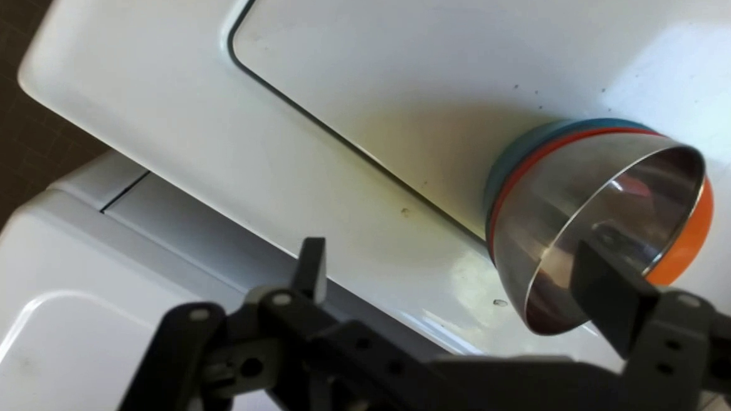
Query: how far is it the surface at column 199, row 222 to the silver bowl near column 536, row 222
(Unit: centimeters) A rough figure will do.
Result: About 28 cm, straight-line.
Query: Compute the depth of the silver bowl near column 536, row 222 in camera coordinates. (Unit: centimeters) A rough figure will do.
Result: I'd estimate 22 cm.
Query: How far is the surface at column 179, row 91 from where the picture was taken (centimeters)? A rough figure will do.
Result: The surface at column 179, row 91 sits about 27 cm away.
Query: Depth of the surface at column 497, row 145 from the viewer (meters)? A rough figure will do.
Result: 0.30 m, roughly.
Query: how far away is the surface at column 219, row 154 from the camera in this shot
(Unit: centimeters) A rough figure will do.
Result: Roughly 29 cm from the viewpoint.
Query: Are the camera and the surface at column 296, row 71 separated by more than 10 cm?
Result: yes
